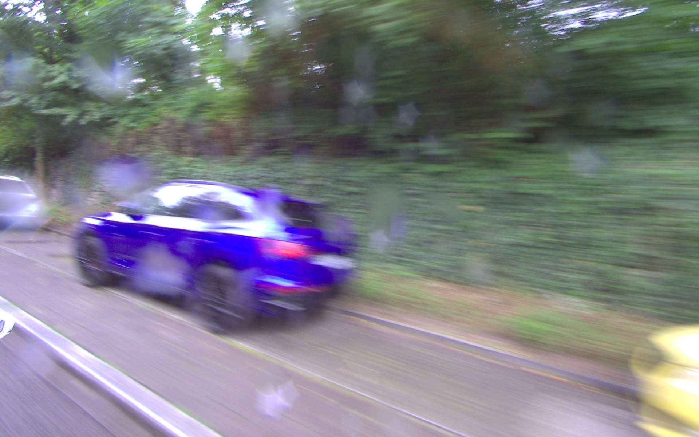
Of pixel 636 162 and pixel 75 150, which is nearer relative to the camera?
pixel 636 162

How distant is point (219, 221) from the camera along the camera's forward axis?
4.13 m

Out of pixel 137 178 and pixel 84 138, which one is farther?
pixel 84 138

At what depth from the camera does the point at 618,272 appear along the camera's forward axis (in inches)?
185

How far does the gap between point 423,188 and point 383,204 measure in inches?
32.0

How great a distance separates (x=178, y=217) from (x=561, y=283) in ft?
17.3

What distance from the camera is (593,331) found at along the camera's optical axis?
424cm

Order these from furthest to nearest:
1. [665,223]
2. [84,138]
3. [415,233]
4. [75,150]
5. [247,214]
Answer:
[75,150] → [84,138] → [415,233] → [665,223] → [247,214]

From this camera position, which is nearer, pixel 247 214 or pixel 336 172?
pixel 247 214

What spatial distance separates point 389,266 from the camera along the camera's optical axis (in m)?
6.51

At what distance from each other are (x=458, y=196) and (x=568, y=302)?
7.14ft

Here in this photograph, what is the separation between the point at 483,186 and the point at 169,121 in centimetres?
849

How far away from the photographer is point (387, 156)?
7.07m

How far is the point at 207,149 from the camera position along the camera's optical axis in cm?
952

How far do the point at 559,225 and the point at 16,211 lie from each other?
13.3 meters

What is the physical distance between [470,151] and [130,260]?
17.4ft

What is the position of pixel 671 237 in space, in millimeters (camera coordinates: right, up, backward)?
(3994, -116, -4474)

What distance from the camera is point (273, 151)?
31.5 feet

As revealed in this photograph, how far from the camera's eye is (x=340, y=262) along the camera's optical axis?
439cm

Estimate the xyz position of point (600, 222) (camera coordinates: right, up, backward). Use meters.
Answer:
(3.37, 0.08, -4.85)

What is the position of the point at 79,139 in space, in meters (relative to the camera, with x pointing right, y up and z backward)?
(-10.31, 3.25, -13.66)

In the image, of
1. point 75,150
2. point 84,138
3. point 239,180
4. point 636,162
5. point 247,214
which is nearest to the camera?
point 247,214

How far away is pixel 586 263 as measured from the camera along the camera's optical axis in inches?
195
